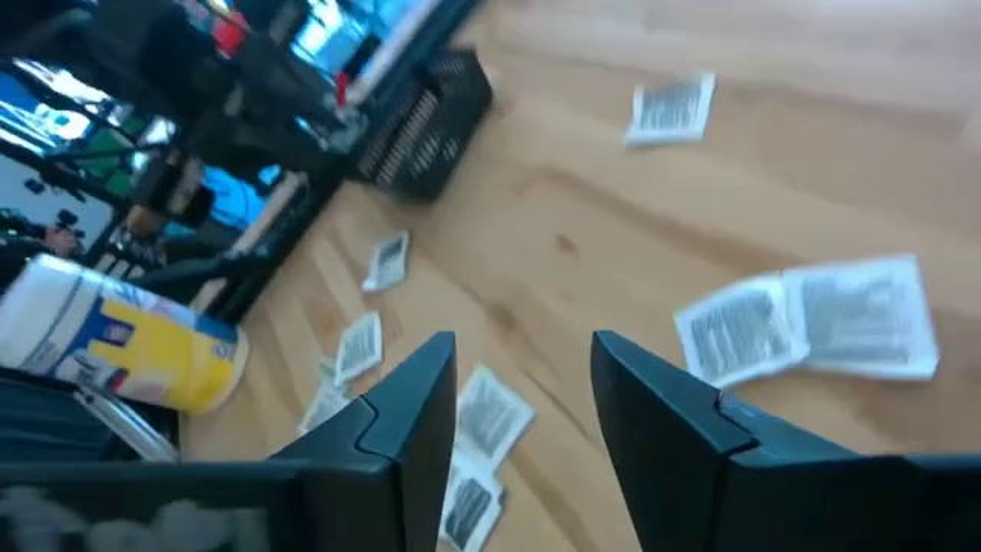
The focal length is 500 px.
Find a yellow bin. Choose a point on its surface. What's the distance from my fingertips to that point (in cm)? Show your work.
Where the fingertips would meet: at (536, 358), depth ≈ 10.9 cm
Yellow bin: at (83, 322), depth ≈ 45.5 cm
Forward = object depth − fingertip depth = 45.5 − 10.9 = 34.6 cm
Right of the fingertips ≈ -38.3 cm
Down from the fingertips ≈ 2.8 cm
Total distance = √(forward² + right² + down²) = √(34.6² + (-38.3)² + 2.8²) = 51.7 cm
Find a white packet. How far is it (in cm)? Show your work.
Pixel: (672, 108)
Edge pixels: (634, 113), (710, 106)
Size in the image = √((710 − 634)² + (113 − 106)²) = 76 px
Real size ≈ 5.2 cm
Distance = focal length × real size / size in the image = 500 × 5.2 / 76 = 34.2 cm
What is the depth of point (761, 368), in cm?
23.2
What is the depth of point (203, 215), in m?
0.366
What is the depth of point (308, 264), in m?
0.584
